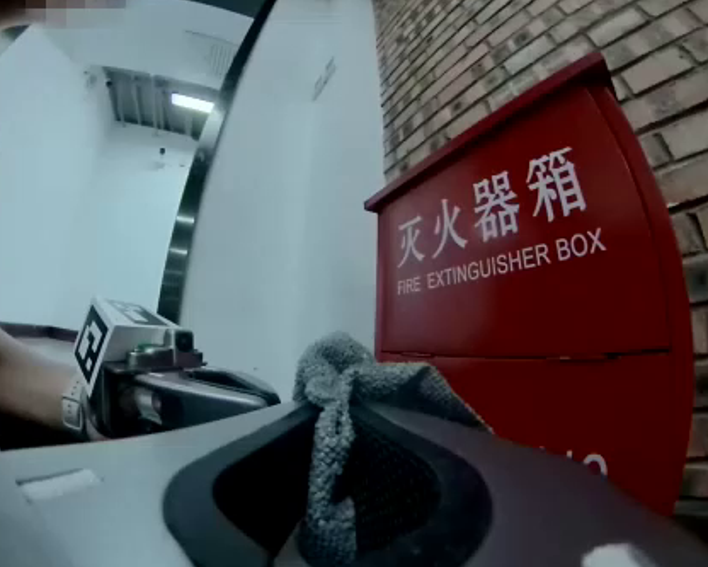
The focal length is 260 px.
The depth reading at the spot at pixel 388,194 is fourteen inches.
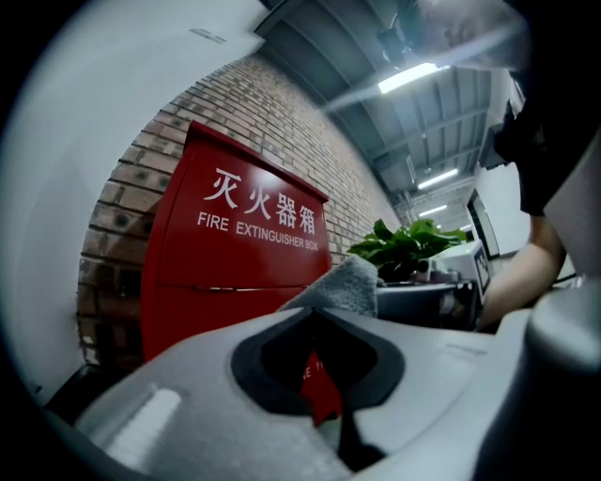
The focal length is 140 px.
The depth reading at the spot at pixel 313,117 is forty-six inches.
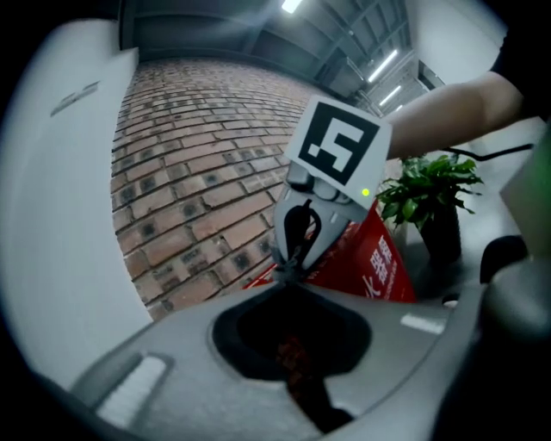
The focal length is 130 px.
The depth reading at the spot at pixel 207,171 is fourteen inches.
